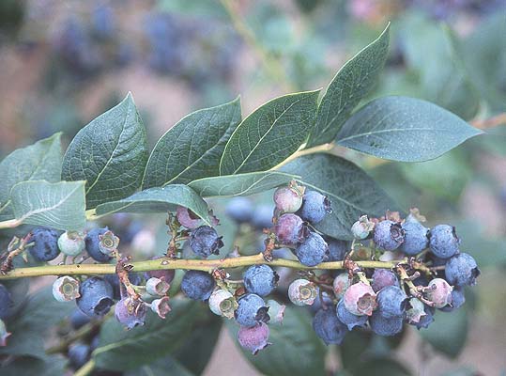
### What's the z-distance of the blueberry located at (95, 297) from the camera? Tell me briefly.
Its depth is about 29.7 cm.

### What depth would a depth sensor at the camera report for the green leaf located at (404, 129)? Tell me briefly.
Around 33.1 cm.

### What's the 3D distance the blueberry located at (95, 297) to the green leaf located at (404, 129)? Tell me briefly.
The distance is about 12.6 cm.

